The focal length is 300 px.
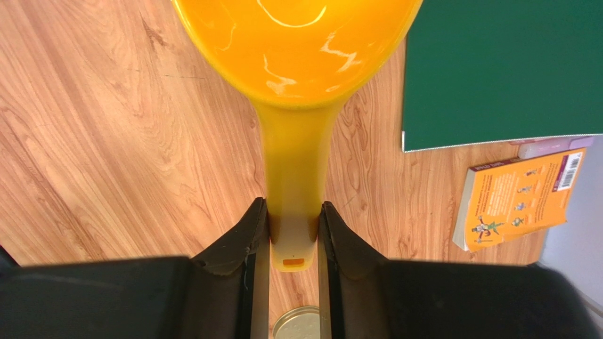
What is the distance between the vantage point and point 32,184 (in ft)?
0.893

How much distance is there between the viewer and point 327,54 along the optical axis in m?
0.078

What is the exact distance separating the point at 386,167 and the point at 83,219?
1.098ft

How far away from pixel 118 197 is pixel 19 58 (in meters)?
0.137

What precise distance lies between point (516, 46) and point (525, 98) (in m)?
0.062

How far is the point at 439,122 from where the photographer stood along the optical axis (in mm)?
350

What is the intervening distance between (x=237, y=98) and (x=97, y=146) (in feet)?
0.438

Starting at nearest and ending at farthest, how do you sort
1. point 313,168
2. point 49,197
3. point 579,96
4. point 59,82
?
point 313,168 → point 59,82 → point 49,197 → point 579,96

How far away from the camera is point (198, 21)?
7.2 cm

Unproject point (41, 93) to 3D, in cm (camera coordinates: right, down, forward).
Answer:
(-20.8, -6.1, 24.4)

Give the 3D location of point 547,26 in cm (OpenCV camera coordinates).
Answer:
(25.1, -14.3, 30.2)

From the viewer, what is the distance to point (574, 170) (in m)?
0.454

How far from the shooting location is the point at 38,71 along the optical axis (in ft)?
0.781

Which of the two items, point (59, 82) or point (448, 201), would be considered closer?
point (59, 82)

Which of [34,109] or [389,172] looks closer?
[34,109]

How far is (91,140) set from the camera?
27.0 cm

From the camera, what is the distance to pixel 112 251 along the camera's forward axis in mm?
323
